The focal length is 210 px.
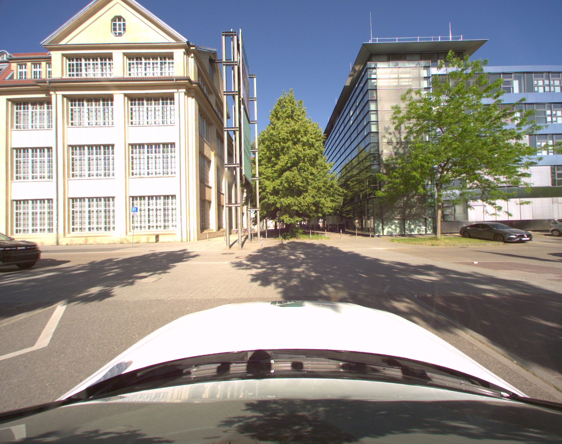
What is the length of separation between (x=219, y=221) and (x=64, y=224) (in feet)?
52.3

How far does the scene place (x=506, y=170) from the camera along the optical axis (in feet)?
48.2

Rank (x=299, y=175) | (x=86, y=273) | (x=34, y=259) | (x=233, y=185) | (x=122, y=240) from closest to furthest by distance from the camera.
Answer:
(x=86, y=273), (x=34, y=259), (x=299, y=175), (x=122, y=240), (x=233, y=185)

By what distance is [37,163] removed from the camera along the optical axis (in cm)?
2193

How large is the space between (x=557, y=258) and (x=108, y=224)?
3248 cm

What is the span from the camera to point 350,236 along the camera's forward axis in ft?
74.8

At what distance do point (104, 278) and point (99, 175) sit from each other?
21.5 meters

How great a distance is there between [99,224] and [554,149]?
125 ft

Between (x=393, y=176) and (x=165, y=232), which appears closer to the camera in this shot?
(x=393, y=176)

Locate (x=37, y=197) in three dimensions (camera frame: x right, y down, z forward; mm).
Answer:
(-25150, -2311, 21342)

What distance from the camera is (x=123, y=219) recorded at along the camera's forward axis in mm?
20658

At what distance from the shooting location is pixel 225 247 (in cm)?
1530

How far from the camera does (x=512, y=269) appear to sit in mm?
6567

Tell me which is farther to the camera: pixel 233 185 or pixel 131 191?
pixel 233 185

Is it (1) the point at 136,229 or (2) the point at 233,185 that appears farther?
(2) the point at 233,185

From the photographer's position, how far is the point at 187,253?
12027 mm

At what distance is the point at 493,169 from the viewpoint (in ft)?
47.9

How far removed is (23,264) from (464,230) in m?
28.5

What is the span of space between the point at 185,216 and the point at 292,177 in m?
11.6

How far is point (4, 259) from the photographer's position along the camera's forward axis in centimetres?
750

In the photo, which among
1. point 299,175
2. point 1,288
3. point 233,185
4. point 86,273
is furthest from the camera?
point 233,185

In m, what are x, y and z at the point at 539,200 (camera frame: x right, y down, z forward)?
(26.26, -2.08, 21.65)

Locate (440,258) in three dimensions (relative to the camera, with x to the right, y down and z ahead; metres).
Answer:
(7.04, 1.66, 9.51)
